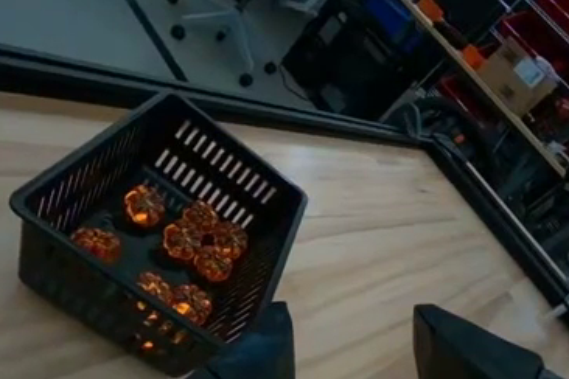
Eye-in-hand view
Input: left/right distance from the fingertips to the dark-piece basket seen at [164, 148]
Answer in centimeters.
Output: 11.0 cm to the left.
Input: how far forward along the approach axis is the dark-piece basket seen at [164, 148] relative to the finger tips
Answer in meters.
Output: 0.230 m.
